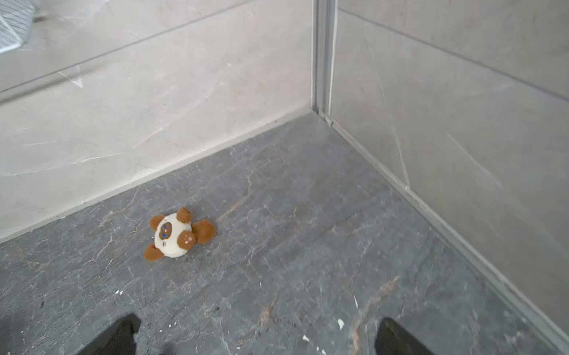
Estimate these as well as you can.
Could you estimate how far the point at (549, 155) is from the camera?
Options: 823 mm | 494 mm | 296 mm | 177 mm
296 mm
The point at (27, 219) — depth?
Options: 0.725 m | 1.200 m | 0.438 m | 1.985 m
0.438 m
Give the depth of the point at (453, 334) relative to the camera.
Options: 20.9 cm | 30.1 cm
30.1 cm
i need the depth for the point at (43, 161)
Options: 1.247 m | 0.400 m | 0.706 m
0.400 m
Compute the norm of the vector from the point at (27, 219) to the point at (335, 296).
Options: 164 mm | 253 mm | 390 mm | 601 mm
601 mm
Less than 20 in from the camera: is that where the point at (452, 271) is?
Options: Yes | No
Yes
